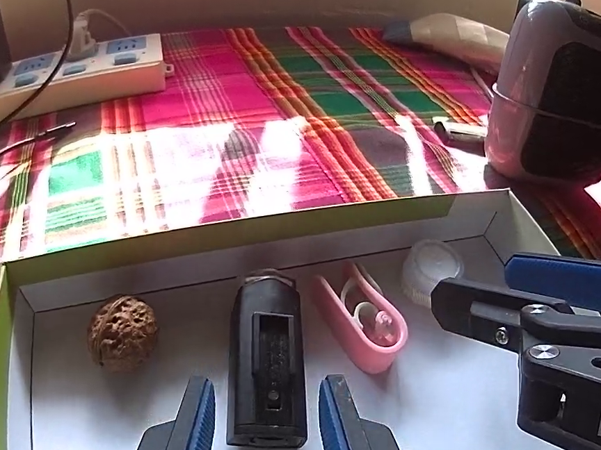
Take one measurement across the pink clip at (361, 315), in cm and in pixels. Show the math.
Physical size ≈ 2.5 cm
Edge pixels: (334, 334), (385, 299)
Size in the image = √((385 − 334)² + (334 − 299)²) = 62 px
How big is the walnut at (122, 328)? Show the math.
Physical size ≈ 2.8 cm
Edge pixels: (122, 296), (122, 371)
Size in the image = 371 − 296 = 75 px
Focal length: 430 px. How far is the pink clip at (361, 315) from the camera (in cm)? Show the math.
Distance from the camera = focal length × physical size ÷ size in the image = 430 × 2.5 ÷ 62 = 17.3 cm
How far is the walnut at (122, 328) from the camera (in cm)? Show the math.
Distance from the camera = focal length × physical size ÷ size in the image = 430 × 2.8 ÷ 75 = 16.1 cm
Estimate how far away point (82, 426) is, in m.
0.145
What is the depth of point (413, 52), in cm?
40.0
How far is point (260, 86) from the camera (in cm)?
31.6
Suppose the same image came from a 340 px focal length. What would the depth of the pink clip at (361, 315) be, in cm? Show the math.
Distance from the camera = focal length × physical size ÷ size in the image = 340 × 2.5 ÷ 62 = 13.7 cm
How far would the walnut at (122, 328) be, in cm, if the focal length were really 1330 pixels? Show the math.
Distance from the camera = focal length × physical size ÷ size in the image = 1330 × 2.8 ÷ 75 = 49.7 cm
